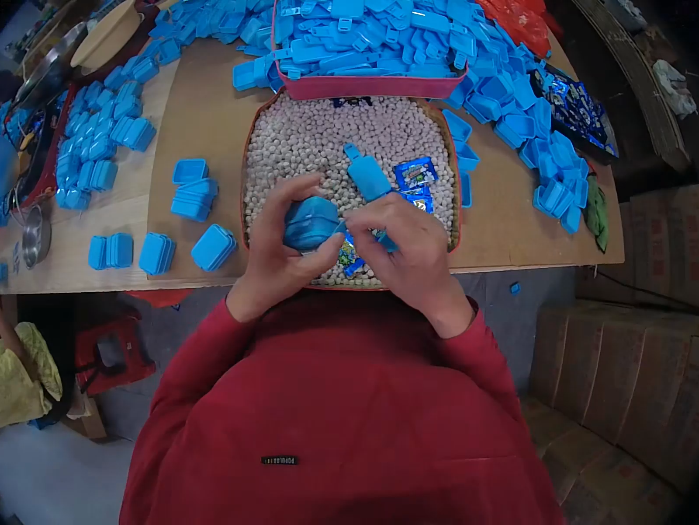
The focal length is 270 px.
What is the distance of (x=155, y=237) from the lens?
321mm

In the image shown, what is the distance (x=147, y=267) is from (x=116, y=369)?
1.588m

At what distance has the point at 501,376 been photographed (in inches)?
10.86

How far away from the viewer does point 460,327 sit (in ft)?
0.830

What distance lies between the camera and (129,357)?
1079 mm

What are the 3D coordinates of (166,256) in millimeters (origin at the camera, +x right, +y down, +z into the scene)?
(-272, -12, 334)

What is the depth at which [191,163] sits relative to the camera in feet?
1.146

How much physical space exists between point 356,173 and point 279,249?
0.535 ft

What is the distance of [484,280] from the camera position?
1.169 metres

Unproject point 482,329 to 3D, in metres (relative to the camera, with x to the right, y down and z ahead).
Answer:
(0.155, 0.076, 0.278)

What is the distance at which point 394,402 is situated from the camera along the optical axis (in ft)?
0.660

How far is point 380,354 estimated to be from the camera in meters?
0.257

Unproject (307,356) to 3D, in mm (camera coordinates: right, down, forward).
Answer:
(-40, 89, 243)

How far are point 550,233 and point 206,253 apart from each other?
0.582m

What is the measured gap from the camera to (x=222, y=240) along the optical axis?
32.2 centimetres

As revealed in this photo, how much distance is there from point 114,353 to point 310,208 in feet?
5.867
